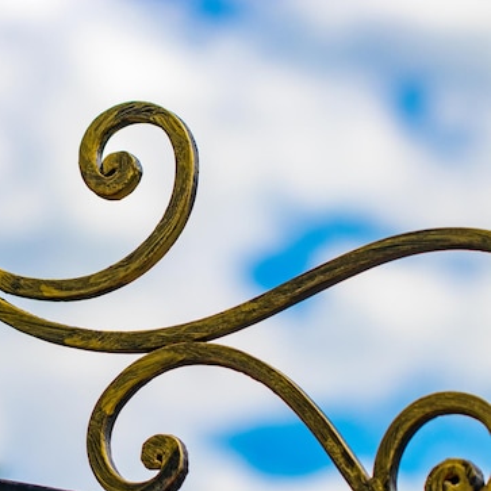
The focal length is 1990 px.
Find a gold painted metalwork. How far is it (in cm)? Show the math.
Pixel: (117, 187)
Edge pixels: (46, 298), (179, 119)
Span in the image = √((179 - 46)² + (298 - 119)²) = 223 px
Physical span ≈ 14.6 cm
Depth = focal length · physical span / span in the image = 1990 · 14.6 / 223 = 130.3 cm
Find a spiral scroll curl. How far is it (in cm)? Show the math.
Pixel: (173, 448)
Edge pixels: (89, 426), (325, 415)
Span in the image = √((325 - 89)² + (426 - 415)²) = 236 px
Physical span ≈ 14.9 cm
Depth = focal length · physical span / span in the image = 1990 · 14.9 / 236 = 125.6 cm
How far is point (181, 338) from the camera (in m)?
1.277
